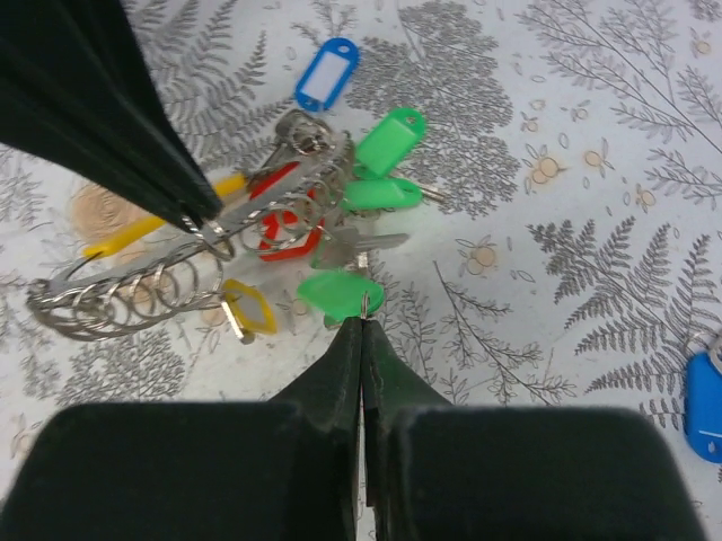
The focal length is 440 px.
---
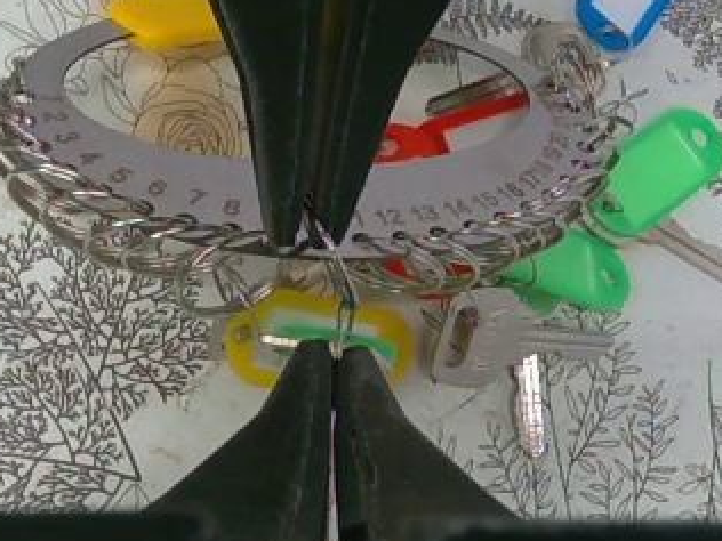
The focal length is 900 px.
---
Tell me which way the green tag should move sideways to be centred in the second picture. left
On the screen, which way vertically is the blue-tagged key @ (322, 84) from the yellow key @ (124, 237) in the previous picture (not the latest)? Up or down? up
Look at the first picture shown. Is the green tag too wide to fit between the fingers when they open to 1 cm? yes
